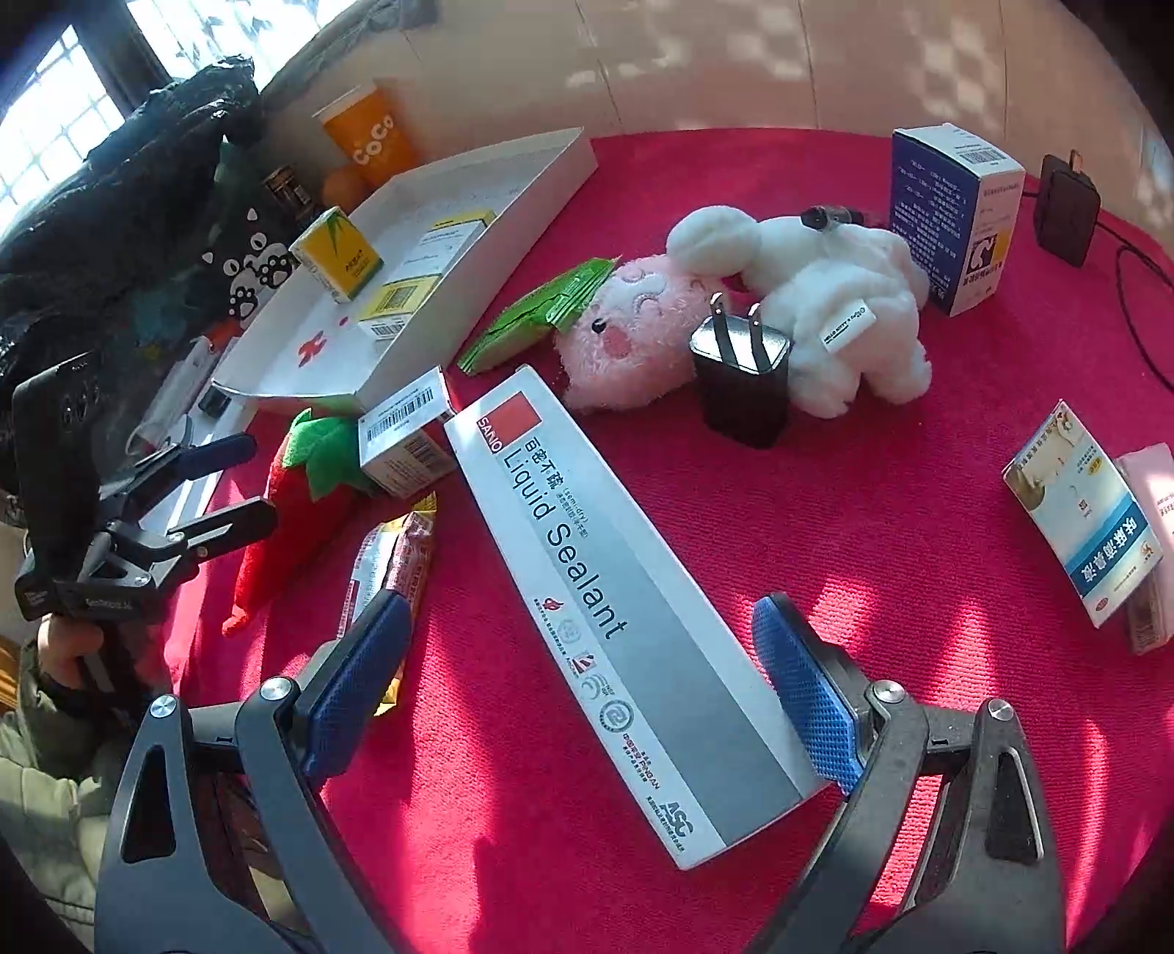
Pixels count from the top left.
Give me the depth of the yellow-and-white Glucophage box at pixel x=332, y=246. Measure in millimeters.
Answer:
294
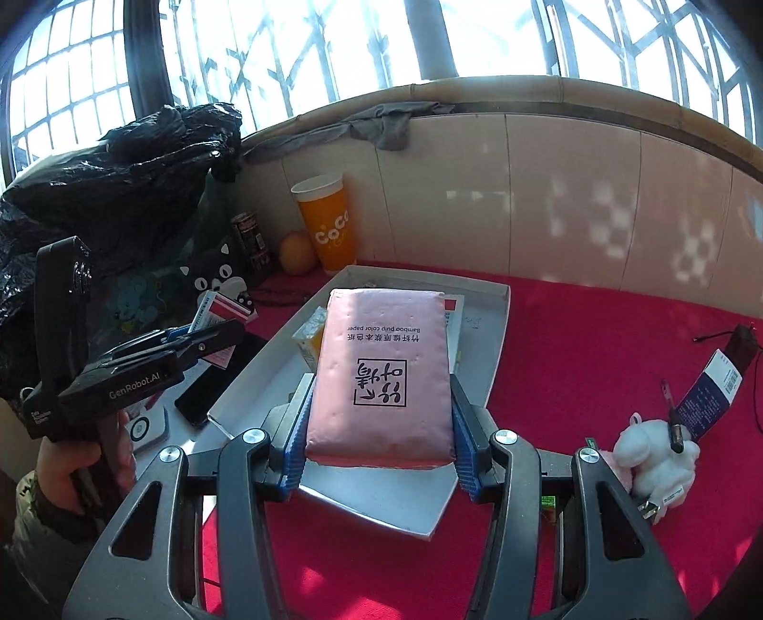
Give me the depth of the pink tissue pack. Measure in millimeters.
Answer:
94
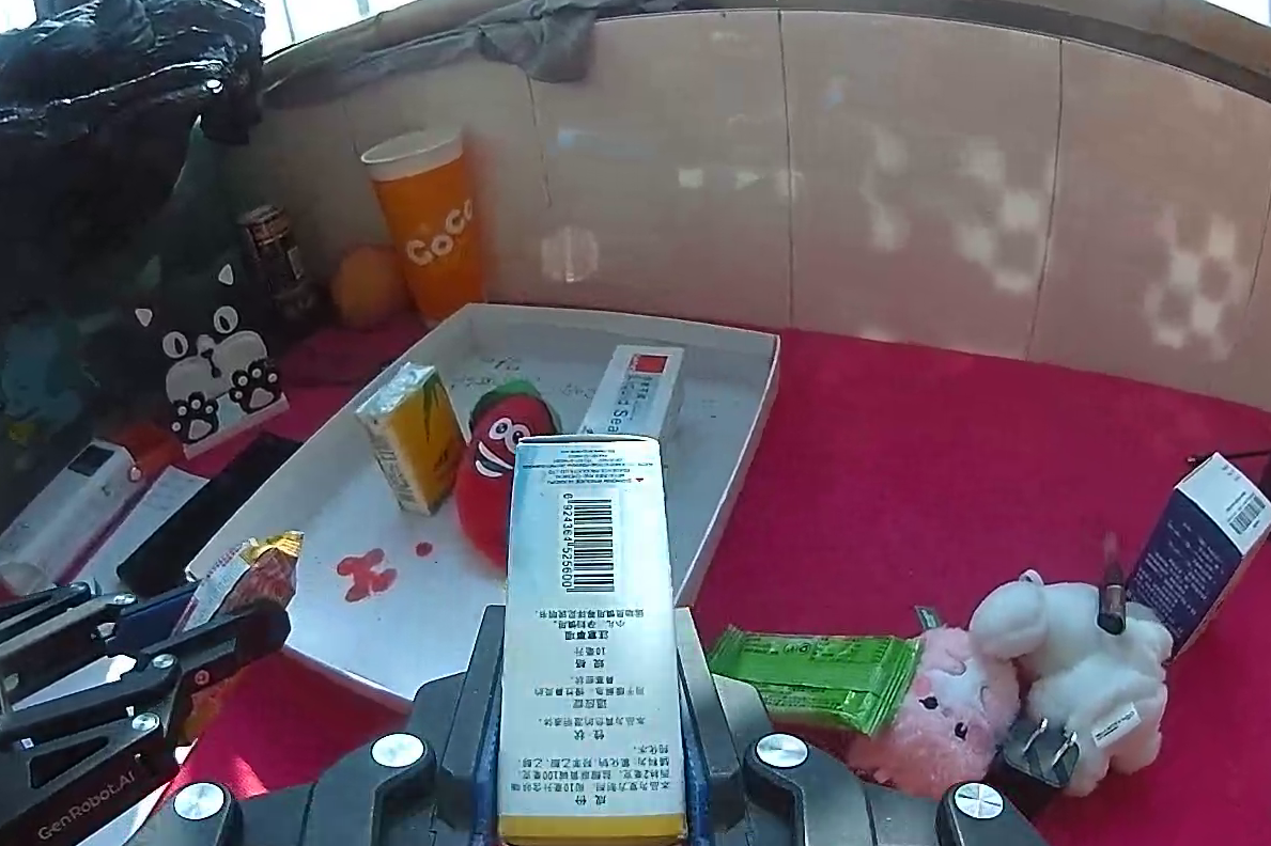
Give me the depth of the yellow juice carton at pixel x=409, y=423. Measure in millimeters.
Answer:
350
